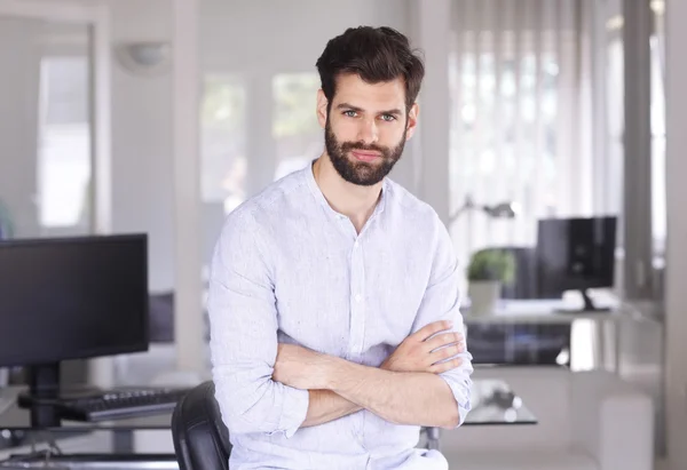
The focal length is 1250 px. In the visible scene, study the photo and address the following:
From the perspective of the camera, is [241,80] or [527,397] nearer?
[527,397]

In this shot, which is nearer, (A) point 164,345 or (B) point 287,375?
(B) point 287,375

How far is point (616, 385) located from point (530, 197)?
130cm

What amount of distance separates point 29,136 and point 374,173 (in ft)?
13.6

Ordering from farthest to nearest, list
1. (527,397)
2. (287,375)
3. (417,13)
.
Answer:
1. (417,13)
2. (527,397)
3. (287,375)

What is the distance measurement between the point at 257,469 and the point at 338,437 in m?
0.15

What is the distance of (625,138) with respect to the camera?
17.9 ft

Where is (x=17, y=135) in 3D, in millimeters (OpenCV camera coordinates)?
(-1564, -478, 6000)

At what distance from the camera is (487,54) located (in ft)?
17.7

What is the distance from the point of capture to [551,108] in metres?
5.48

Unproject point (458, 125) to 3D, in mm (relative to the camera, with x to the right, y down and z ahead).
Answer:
(498, -476, 5410)

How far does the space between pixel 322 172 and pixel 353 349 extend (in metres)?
0.33

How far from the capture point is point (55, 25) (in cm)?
593

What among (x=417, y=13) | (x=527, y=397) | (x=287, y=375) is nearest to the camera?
(x=287, y=375)

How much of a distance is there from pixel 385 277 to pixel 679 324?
3.34 metres

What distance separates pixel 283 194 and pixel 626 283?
3517 millimetres

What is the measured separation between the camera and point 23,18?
5.89m

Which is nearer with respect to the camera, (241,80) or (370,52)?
(370,52)

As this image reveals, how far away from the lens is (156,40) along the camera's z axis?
5859mm

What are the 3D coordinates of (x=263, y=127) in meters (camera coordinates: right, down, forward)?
(-0.35, -0.47, 5.50)

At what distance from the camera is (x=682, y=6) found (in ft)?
17.1

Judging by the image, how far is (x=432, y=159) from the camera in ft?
17.5

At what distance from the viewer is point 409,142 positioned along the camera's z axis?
554 centimetres
